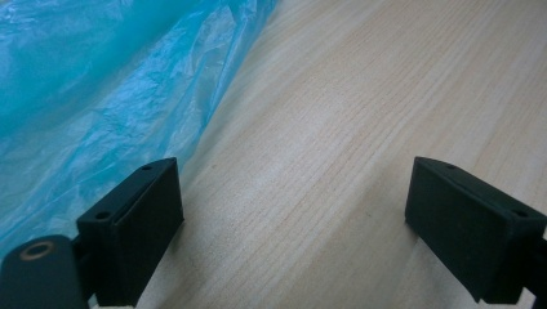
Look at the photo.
What's the depth of point (x=489, y=129) in this frame in metres? No need to be exact. 0.12 m.
What's the depth of point (x=425, y=134) in this frame in metres? No need to be exact. 0.12 m.
What's the depth of point (x=511, y=44) in this frame in metres? No need to be exact. 0.15 m.
What's the depth of point (x=155, y=77) in this frame in metres? No need to be exact. 0.13 m.
What's the depth of point (x=368, y=106) in this frame in metres? No need to be exact. 0.13 m.
